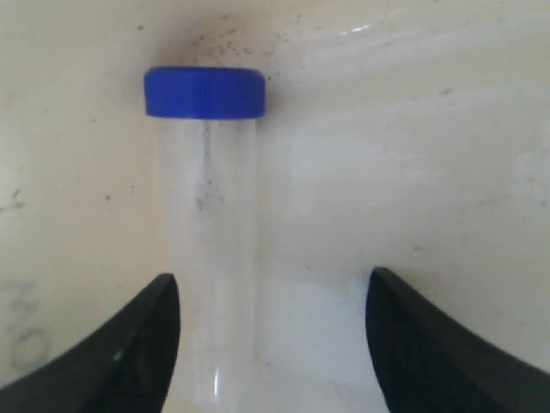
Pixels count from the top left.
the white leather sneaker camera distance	White leather sneaker not found.
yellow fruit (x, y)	Can't see any yellow fruit.
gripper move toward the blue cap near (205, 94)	1.6 cm to the left, 5.7 cm up and 0.5 cm forward.
